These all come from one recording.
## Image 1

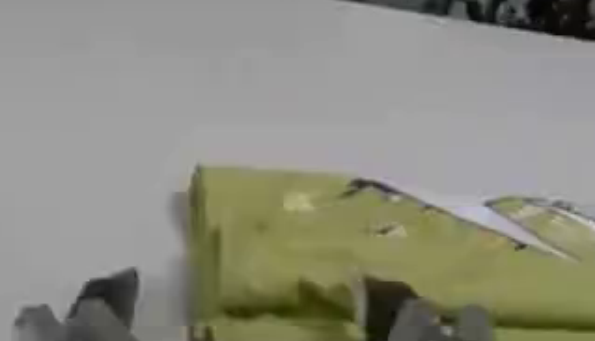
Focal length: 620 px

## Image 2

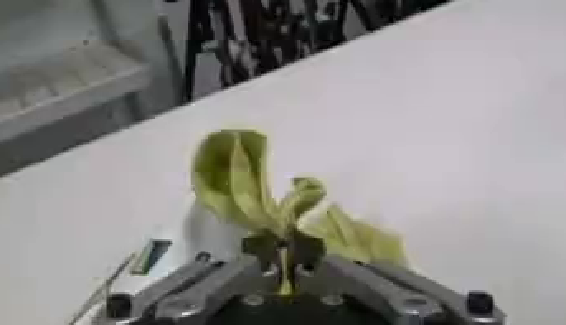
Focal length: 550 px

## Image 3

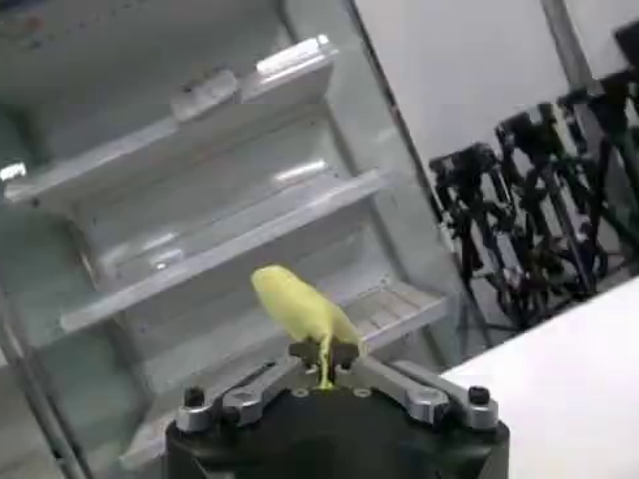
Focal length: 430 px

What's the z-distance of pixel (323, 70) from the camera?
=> 114.1 centimeters
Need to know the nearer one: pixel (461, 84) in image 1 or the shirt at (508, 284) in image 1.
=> the shirt at (508, 284) in image 1
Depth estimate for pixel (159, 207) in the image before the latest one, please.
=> 44.4 centimeters
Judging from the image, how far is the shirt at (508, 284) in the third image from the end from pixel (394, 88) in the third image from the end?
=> 20.7 centimeters
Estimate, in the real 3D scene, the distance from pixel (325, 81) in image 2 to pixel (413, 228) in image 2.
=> 29.5 centimeters
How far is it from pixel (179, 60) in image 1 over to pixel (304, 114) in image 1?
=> 9.8 centimeters
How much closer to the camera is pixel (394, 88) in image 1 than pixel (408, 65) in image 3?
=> 124.6 centimeters
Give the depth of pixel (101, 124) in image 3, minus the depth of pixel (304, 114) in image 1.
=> 100.1 centimeters
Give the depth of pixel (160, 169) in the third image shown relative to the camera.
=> 138.1 centimeters
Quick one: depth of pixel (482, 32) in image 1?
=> 63.5 centimeters
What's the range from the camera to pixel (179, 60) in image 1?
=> 41.4 centimeters
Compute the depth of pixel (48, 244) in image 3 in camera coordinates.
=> 117.0 centimeters
